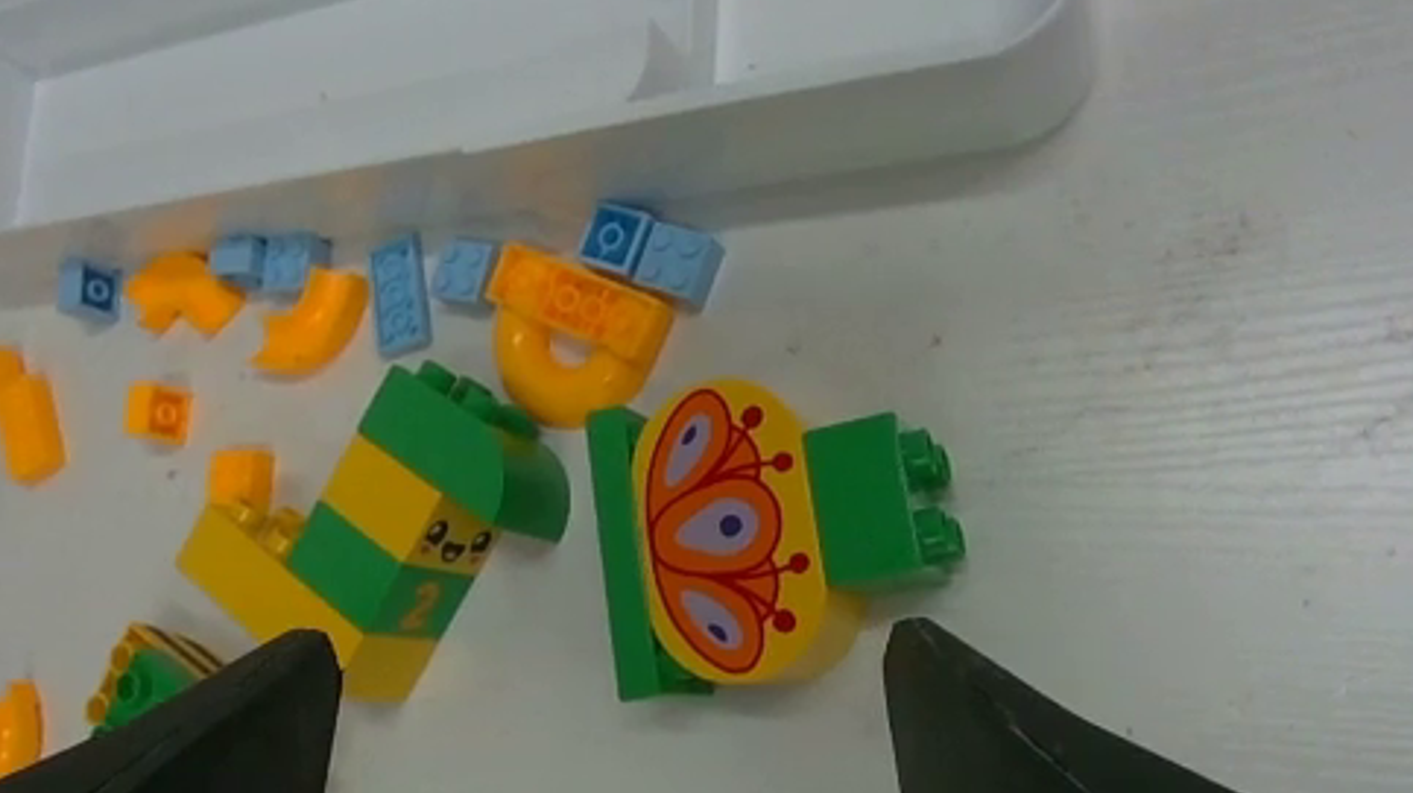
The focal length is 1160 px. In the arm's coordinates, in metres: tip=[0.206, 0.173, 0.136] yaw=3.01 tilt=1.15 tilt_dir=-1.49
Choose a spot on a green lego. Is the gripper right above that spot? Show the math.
Green lego: at (873, 463)
Where the gripper would land: (861, 694)
Offset right in the image ≈ 0.015 m
Offset up in the image ≈ 0.042 m
Image right, in the arm's axes = (cos(yaw), sin(yaw)) = (cos(3.01), sin(3.01)) = (-0.991, 0.131)
Image up, in the arm's axes = (-sin(yaw), cos(yaw)) = (-0.131, -0.991)
Move = offset right · image right + offset up · image up = 0.015 · (-0.991, 0.131) + 0.042 · (-0.131, -0.991) = (-0.020, -0.040) m
Goal = tip + move = (0.206, 0.173) + (-0.020, -0.040) = (0.186, 0.133) m
Distance to move = √((-0.020)² + (-0.040)²) = 0.045 m
Lined up (within 0.02 m)? 0.045 ≥ 0.02, so no
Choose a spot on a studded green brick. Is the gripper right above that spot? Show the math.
Studded green brick: at (399, 601)
Where the gripper would land: (861, 694)
Offset right in the image ≈ -0.102 m
Offset up in the image ≈ 0.024 m
Image right, in the arm's axes = (cos(yaw), sin(yaw)) = (cos(3.01), sin(3.01)) = (-0.991, 0.131)
Image up, in the arm's axes = (-sin(yaw), cos(yaw)) = (-0.131, -0.991)
Move = offset right · image right + offset up · image up = -0.102 · (-0.991, 0.131) + 0.024 · (-0.131, -0.991) = (0.098, -0.037) m
Goal = tip + move = (0.206, 0.173) + (0.098, -0.037) = (0.304, 0.136) m
Distance to move = √(0.098² + (-0.037)²) = 0.105 m
Lined up (within 0.02 m)? 0.105 ≥ 0.02, so no
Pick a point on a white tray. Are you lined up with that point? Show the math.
White tray: at (334, 10)
Where the gripper would land: (861, 694)
Offset right in the image ≈ -0.144 m
Offset up in the image ≈ 0.206 m
Image right, in the arm's axes = (cos(yaw), sin(yaw)) = (cos(3.01), sin(3.01)) = (-0.991, 0.131)
Image up, in the arm's axes = (-sin(yaw), cos(yaw)) = (-0.131, -0.991)
Move = offset right · image right + offset up · image up = -0.144 · (-0.991, 0.131) + 0.206 · (-0.131, -0.991) = (0.116, -0.223) m
Goal = tip + move = (0.206, 0.173) + (0.116, -0.223) = (0.322, -0.050) m
Distance to move = √(0.116² + (-0.223)²) = 0.251 m
Lined up (within 0.02 m)? 0.251 ≥ 0.02, so no
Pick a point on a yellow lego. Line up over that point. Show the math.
Yellow lego: at (21, 405)
Where the gripper would land: (861, 694)
Offset right in the image ≈ -0.264 m
Offset up in the image ≈ 0.100 m
Image right, in the arm's axes = (cos(yaw), sin(yaw)) = (cos(3.01), sin(3.01)) = (-0.991, 0.131)
Image up, in the arm's axes = (-sin(yaw), cos(yaw)) = (-0.131, -0.991)
Move = offset right · image right + offset up · image up = -0.264 · (-0.991, 0.131) + 0.100 · (-0.131, -0.991) = (0.249, -0.134) m
Goal = tip + move = (0.206, 0.173) + (0.249, -0.134) = (0.455, 0.039) m
Distance to move = √(0.249² + (-0.134)²) = 0.283 m
Lined up already (within 0.02 m)? 0.283 ≥ 0.02, so no
